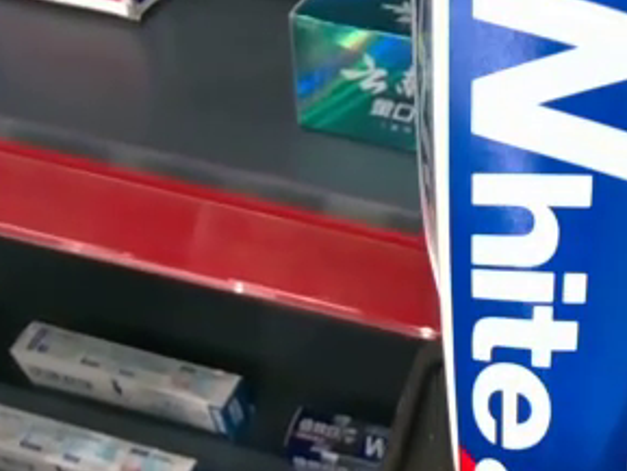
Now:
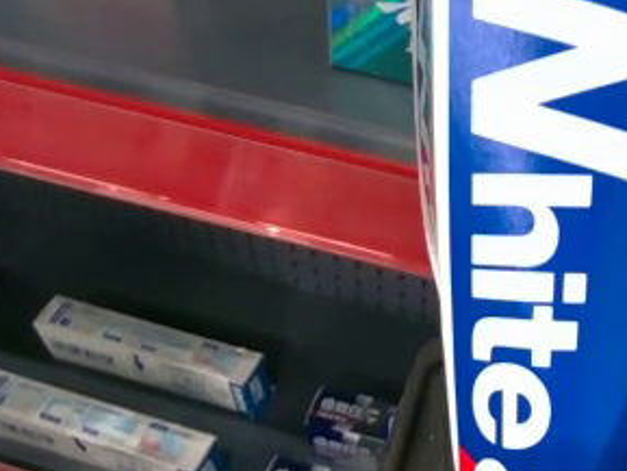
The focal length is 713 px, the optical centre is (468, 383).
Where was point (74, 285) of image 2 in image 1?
[51, 310]
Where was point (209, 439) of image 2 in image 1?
[189, 463]
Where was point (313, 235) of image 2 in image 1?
[280, 291]
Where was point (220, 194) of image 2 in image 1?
[186, 252]
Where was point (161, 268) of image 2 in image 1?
[138, 290]
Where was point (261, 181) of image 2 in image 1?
[230, 242]
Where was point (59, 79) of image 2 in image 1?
[32, 146]
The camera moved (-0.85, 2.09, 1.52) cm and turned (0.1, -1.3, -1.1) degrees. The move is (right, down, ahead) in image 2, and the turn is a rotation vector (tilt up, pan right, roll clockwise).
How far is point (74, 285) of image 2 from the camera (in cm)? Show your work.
In image 1: (51, 310)
Lens distortion: small
Corrected for the turn = (51, 310) rotated by (-0.1, 1.3, 1.1) degrees = (74, 304)
Disparity in y = 304 - 285 = 19 px
Pixels from centre = 304 - 383 = -79 px
Depth = (focal length * move down - pixels from centre * move ahead) / disparity = (713 * 2.09 - (-79) * 1.52) / 19 = (1490.17 - (-120.08)) / 19 = 1610.25 / 19 = 84.8 cm
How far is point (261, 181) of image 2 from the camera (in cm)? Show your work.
In image 1: (230, 242)
Lens distortion: small
Corrected for the turn = (230, 242) rotated by (-0.1, 1.3, 1.1) degrees = (251, 240)
Disparity in y = 240 - 181 = 59 px
Pixels from centre = 240 - 383 = -143 px
Depth = (focal length * move down - pixels from centre * move ahead) / disparity = (713 * 2.09 - (-143) * 1.52) / 59 = (1490.17 - (-217.36)) / 59 = 1707.53 / 59 = 28.9 cm
